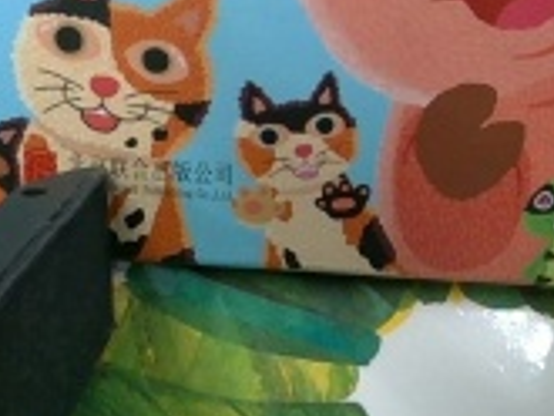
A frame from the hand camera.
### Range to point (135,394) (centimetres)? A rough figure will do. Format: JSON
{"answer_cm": 10}

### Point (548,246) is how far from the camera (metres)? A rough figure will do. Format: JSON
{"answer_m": 0.09}

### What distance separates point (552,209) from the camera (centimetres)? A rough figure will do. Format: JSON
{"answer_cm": 8}

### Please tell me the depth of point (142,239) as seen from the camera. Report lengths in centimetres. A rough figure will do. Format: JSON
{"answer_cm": 9}

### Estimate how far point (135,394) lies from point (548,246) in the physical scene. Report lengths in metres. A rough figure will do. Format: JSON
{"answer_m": 0.06}

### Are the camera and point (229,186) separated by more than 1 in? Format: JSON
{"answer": true}

